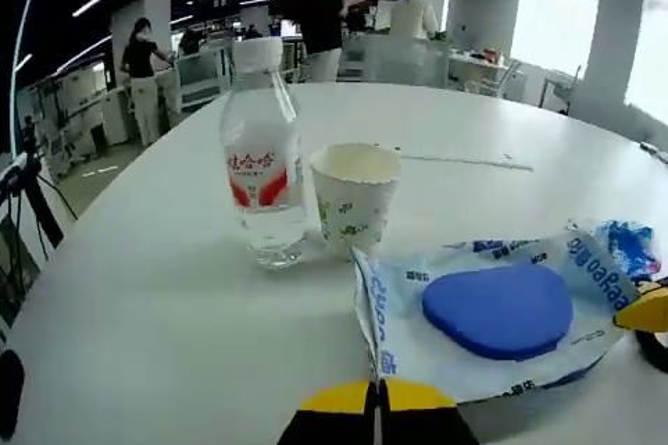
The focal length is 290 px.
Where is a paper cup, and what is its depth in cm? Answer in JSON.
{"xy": [345, 210], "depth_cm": 21.2}
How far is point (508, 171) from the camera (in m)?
0.417
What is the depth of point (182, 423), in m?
0.133
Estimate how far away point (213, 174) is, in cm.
36.0
